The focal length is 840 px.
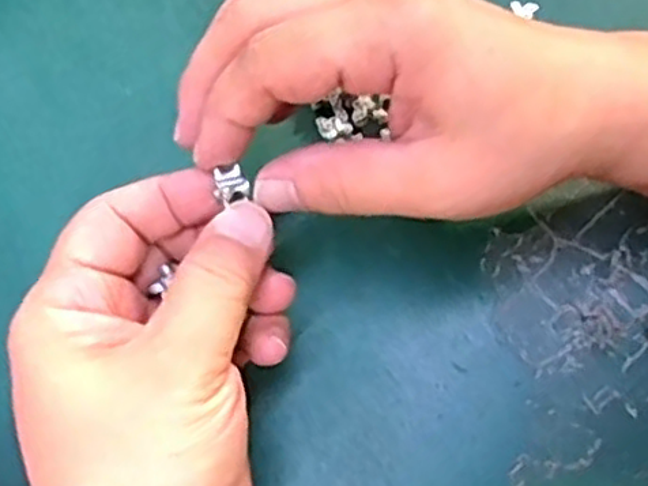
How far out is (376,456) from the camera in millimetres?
276

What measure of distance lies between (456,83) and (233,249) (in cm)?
7.6

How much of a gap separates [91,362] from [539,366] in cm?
14.6

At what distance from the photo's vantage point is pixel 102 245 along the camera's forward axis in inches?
9.47

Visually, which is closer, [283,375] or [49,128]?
[283,375]

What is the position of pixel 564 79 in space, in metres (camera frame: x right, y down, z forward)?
(0.065, -0.044, 0.221)

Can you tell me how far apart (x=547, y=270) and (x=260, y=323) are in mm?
105

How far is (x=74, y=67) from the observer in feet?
1.076

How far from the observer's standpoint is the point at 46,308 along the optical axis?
229mm

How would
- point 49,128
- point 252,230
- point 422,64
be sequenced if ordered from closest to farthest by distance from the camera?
point 422,64 → point 252,230 → point 49,128

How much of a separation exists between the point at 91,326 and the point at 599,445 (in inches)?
6.46

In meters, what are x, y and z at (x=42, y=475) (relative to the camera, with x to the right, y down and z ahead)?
(-0.070, 0.058, 0.219)

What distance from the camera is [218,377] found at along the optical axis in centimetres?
22.0

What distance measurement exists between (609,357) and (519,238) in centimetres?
5.1

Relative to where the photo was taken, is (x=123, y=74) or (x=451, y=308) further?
(x=123, y=74)

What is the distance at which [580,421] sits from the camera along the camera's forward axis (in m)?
0.274

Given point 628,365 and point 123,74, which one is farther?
point 123,74

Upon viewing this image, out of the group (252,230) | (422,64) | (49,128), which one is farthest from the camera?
(49,128)

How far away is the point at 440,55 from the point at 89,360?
0.119m

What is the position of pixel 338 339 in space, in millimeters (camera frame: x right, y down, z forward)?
(5, 33, 289)

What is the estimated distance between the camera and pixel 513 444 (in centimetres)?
27.4

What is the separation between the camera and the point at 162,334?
21.8 cm

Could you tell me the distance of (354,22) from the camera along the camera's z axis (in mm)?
212
